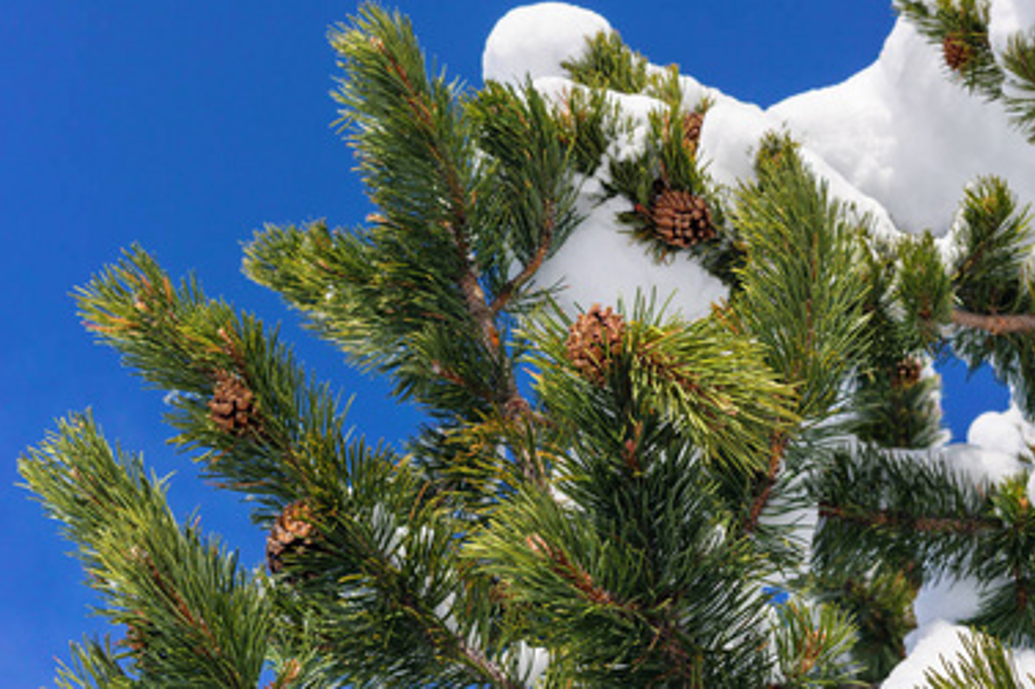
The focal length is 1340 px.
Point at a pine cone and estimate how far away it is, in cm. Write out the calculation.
Location: (594, 341)
Opposite edges: (586, 377), (608, 308)
Apparent span = sqrt((608 - 586)**2 + (377 - 308)**2) = 72 px
True span ~ 4.6 cm
Distance = focal length * true span / apparent span = 1340 * 4.6 / 72 = 85.6 cm
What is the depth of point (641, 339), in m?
0.853
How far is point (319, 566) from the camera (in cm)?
98.9
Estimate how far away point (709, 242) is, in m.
1.280
